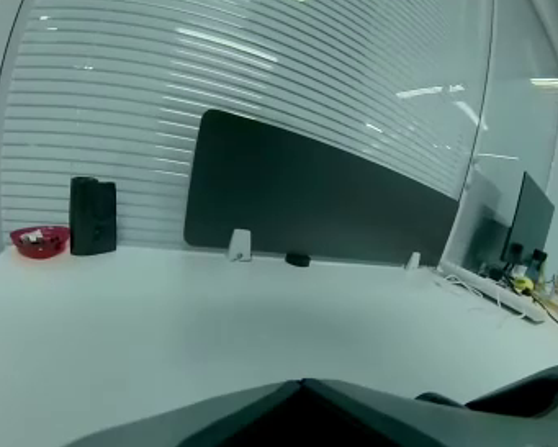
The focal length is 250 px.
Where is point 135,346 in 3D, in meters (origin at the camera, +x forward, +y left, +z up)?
(0.191, 0.134, -0.108)

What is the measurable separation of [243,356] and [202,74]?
44.1 cm

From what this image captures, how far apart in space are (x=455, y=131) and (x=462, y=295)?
0.506m

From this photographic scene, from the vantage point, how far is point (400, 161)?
60.7 centimetres

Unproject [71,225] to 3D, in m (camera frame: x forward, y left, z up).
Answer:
(0.318, 0.315, 0.008)

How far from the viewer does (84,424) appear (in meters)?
0.105

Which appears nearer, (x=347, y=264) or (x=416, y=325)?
(x=416, y=325)

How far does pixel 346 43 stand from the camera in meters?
0.475

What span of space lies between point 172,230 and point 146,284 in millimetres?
154

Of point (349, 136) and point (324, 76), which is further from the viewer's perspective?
point (349, 136)

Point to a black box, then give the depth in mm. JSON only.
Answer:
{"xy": [92, 216], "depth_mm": 329}

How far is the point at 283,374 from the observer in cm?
20.0

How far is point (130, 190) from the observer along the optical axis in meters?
0.400

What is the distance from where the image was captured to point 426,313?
388mm

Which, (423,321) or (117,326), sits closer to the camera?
(117,326)

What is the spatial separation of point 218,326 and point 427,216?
0.648 m

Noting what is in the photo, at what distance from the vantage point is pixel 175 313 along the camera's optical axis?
0.837 feet

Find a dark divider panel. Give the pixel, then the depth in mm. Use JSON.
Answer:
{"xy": [319, 202], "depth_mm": 502}

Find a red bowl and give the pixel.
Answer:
(36, 241)

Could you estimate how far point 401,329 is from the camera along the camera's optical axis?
12.49 inches
